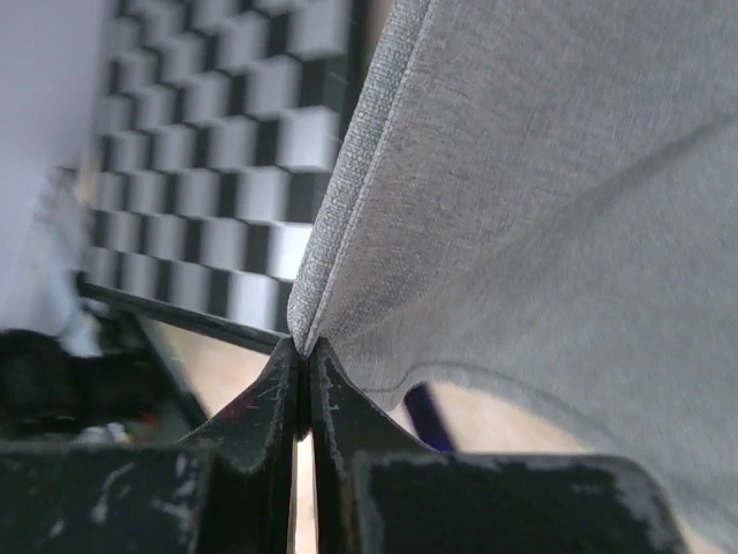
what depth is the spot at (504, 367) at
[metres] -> Its depth is about 0.222 metres.
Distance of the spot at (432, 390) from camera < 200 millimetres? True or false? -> False.
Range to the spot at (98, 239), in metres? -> Around 0.464 metres.
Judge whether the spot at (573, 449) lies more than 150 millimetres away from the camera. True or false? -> True.
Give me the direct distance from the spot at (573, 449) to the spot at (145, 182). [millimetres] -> About 375 millimetres, straight-line.
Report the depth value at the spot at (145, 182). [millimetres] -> It's 416 millimetres away.
